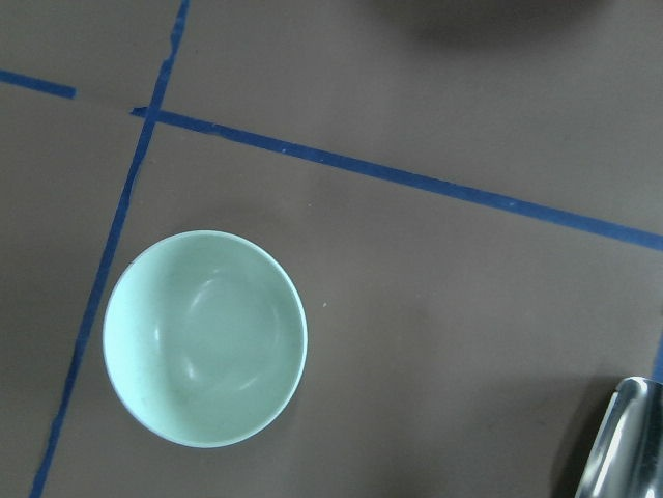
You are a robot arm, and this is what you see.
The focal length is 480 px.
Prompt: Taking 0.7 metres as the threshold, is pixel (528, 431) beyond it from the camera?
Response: No

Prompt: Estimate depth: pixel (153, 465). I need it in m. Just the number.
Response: 0.358

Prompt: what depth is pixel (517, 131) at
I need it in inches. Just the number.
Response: 13.3

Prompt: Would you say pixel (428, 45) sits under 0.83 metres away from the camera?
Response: Yes

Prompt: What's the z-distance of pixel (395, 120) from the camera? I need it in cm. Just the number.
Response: 35.2

